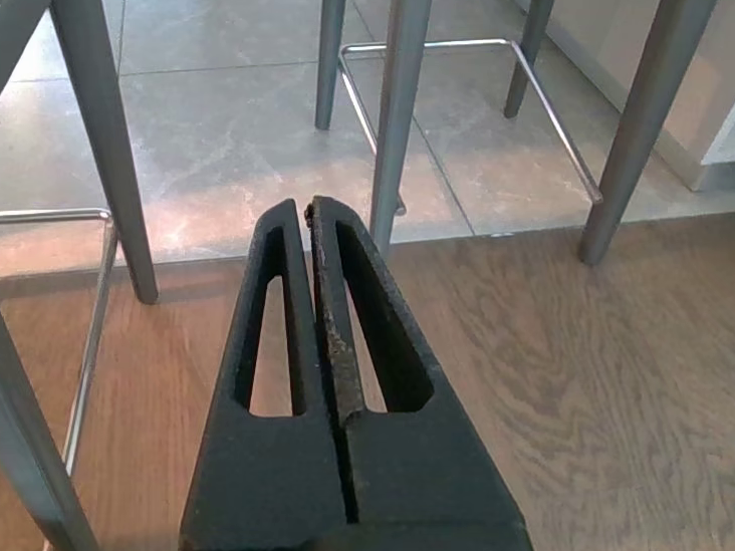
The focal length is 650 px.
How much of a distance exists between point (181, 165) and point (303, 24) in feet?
2.112

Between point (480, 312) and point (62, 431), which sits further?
point (480, 312)

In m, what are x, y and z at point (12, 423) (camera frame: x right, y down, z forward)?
(-0.235, 0.099, 0.404)

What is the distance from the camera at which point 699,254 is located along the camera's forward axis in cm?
116.6

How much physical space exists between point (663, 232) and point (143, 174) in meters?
0.930

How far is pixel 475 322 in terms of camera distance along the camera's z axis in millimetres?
1010

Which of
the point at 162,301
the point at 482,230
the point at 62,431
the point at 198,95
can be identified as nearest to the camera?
the point at 62,431

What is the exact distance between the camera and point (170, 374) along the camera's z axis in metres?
0.884

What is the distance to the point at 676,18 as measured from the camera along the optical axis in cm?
83.1

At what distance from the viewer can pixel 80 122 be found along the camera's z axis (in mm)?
1260

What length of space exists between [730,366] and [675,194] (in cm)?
38.8

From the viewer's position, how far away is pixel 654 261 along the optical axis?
1.144 m

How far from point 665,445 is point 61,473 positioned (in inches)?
29.36

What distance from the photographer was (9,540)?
2.309 ft

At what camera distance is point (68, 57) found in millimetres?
611

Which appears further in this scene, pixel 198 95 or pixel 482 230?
pixel 198 95

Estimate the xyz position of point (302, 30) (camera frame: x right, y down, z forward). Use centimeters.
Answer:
(-16.3, -62.5, 161.7)

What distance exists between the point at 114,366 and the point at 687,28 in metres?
0.856

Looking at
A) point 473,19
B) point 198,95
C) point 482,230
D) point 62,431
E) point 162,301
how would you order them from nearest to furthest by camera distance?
1. point 62,431
2. point 162,301
3. point 482,230
4. point 198,95
5. point 473,19

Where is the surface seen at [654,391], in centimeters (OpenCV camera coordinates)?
(38.5, 15.7, 96.1)

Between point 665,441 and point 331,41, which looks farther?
point 331,41

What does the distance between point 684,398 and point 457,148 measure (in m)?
0.604

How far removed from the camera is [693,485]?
2.865 feet
